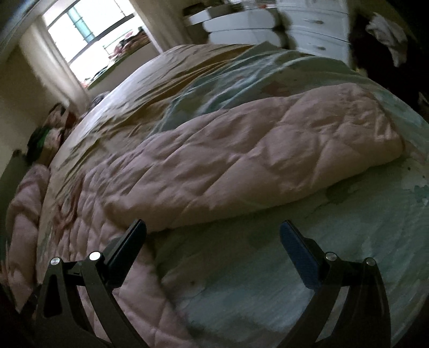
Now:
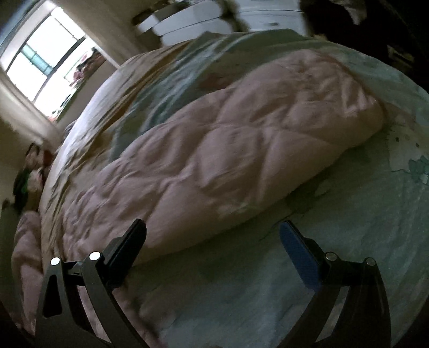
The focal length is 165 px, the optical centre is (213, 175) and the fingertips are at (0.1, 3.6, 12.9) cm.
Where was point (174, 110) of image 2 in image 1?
[239, 103]
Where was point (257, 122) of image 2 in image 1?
[315, 129]
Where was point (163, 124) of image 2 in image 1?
[230, 110]
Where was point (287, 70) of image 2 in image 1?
[339, 96]
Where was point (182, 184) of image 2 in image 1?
[252, 160]
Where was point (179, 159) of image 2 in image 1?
[247, 141]
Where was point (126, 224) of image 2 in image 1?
[185, 185]
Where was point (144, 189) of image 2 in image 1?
[212, 157]
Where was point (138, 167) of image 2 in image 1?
[203, 139]
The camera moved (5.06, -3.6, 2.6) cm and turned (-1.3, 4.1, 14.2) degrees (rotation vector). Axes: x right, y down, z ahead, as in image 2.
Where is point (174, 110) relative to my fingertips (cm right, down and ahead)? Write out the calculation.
In image 1: (239, 103)
Lens distortion: too large to triangulate
Estimated depth ≈ 24.4 cm
Right of the camera ≈ -6.2 cm
Down from the camera ≈ -10.4 cm
Offset = (right, down, depth) - fingertips = (-6.2, -10.4, 24.4) - (0.1, 3.6, 12.9) = (-6.3, -14.0, 11.5) cm
Is that point where the fingertips would close? no
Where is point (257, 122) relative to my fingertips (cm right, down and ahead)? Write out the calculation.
In image 1: (315, 129)
Lens distortion: too large to triangulate
Estimated depth ≈ 14.1 cm
Right of the camera ≈ 4.0 cm
Down from the camera ≈ -4.8 cm
Offset = (right, down, depth) - fingertips = (4.0, -4.8, 14.1) - (0.1, 3.6, 12.9) = (3.9, -8.4, 1.2) cm
Is that point where the fingertips would close? no
